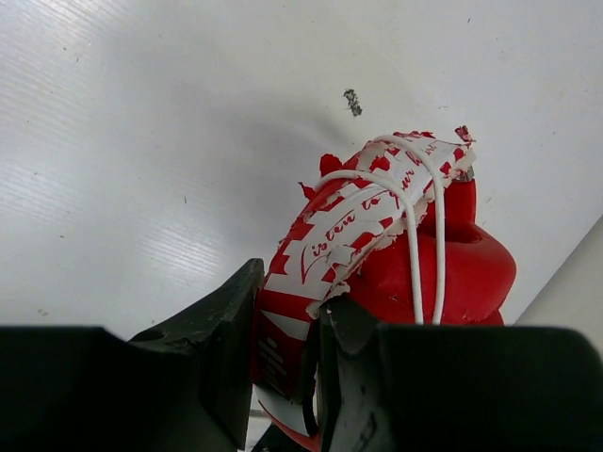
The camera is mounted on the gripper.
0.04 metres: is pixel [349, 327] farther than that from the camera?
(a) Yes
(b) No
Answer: a
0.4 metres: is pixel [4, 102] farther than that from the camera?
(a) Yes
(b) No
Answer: b
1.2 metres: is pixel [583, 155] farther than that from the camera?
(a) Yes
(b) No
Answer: b
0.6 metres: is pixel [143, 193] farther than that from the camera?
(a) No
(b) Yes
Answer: a
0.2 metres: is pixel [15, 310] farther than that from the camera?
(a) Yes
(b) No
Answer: a
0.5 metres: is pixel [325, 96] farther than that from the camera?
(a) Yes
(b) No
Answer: b
